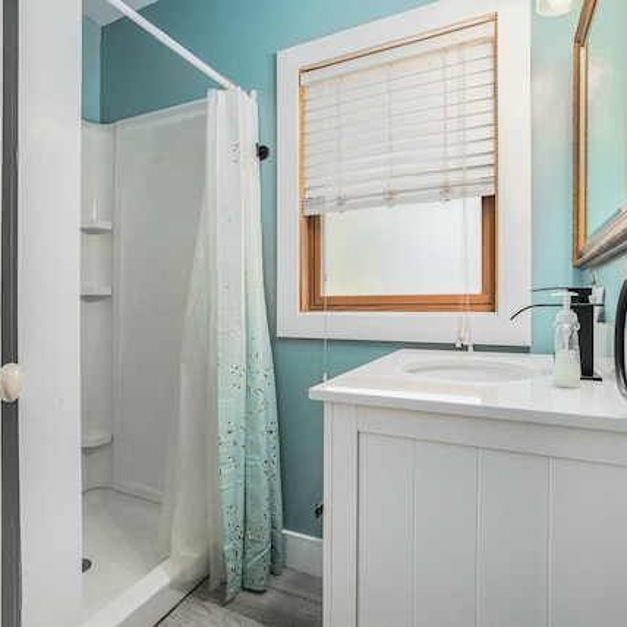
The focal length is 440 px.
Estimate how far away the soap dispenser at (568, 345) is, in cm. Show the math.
Edge pixels: (566, 290), (566, 388)
Real size ≈ 19.8 cm
Size in the image = 388 − 290 = 98 px
Distance from the camera = focal length × real size ÷ size in the image = 440 × 19.8 ÷ 98 = 88.9 cm
